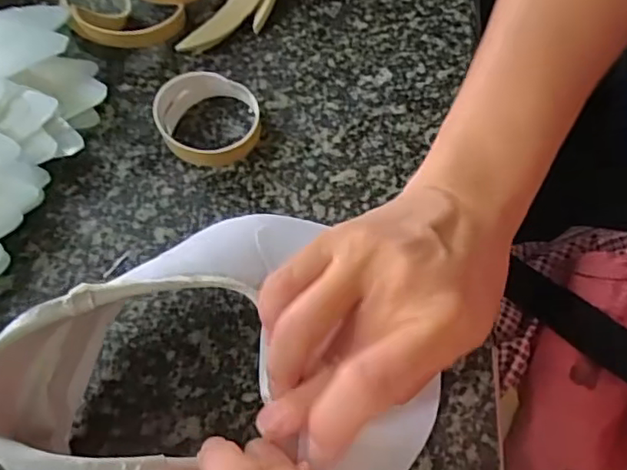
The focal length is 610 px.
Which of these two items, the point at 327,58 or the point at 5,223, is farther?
the point at 327,58

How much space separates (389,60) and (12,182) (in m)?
0.216

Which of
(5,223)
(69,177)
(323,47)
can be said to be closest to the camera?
(5,223)

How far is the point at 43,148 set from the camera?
321 mm

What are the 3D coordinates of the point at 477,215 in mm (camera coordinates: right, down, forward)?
(65, -8, 242)

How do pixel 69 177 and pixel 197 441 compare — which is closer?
pixel 197 441

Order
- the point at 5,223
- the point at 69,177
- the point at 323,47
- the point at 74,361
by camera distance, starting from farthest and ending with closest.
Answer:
the point at 323,47, the point at 69,177, the point at 5,223, the point at 74,361

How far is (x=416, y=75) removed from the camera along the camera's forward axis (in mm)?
348

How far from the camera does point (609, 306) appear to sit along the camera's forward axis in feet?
1.068

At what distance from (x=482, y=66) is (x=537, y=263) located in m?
0.160

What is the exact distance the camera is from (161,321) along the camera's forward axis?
281 mm

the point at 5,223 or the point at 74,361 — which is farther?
the point at 5,223

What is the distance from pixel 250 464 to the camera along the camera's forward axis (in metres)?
0.193

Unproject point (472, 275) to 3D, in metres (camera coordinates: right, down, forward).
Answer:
(0.058, 0.015, 0.223)

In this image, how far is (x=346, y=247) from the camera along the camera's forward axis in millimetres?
220

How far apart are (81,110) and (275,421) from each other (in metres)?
0.211

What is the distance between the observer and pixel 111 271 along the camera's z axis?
298mm

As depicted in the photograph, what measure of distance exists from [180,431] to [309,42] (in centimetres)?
23.5

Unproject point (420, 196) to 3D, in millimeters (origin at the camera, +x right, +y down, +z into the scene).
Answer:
(44, -16, 248)

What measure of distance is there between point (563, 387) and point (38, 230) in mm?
282

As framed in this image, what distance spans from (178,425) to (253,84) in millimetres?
196

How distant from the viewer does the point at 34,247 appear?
30.8 cm

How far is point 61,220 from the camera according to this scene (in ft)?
1.036
